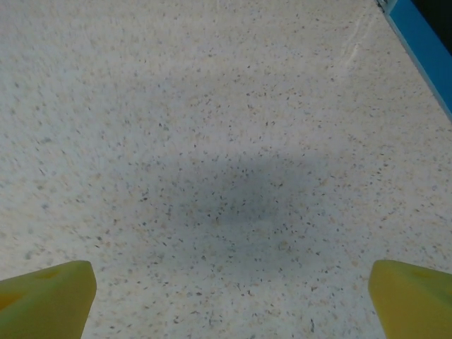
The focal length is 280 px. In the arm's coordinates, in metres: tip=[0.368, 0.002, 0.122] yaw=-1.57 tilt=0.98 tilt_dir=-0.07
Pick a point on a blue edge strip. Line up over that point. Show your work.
Blue edge strip: at (424, 42)
Spot straight below the gripper: (214, 302)
Gap right in the image: about 0.274 m
Gap up in the image: about 0.314 m
Image right, in the arm's axes = (cos(yaw), sin(yaw)) = (cos(-1.57), sin(-1.57)) = (0.001, -1.000)
Image up, in the arm's axes = (-sin(yaw), cos(yaw)) = (1.000, 0.001)
Move = gap right * image right + gap up * image up = 0.274 * (0.001, -1.000) + 0.314 * (1.000, 0.001) = (0.314, -0.274) m
Goal = tip + move = (0.368, 0.002) + (0.314, -0.274) = (0.682, -0.272) m
Length of the move = sqrt(0.314^2 + (-0.274)^2) = 0.417 m
Lined up before the move (within 0.02 m)? 0.417 >= 0.02, so no
